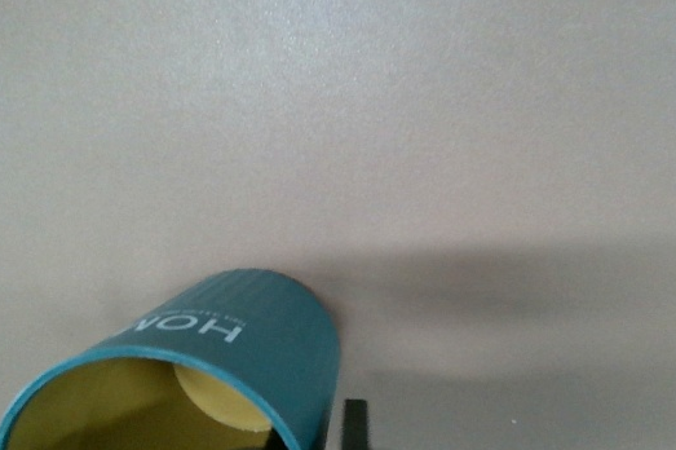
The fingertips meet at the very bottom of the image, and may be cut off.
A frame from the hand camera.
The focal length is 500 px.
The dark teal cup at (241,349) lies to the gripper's left.
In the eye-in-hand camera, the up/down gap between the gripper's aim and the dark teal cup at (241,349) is 3.6 centimetres up.
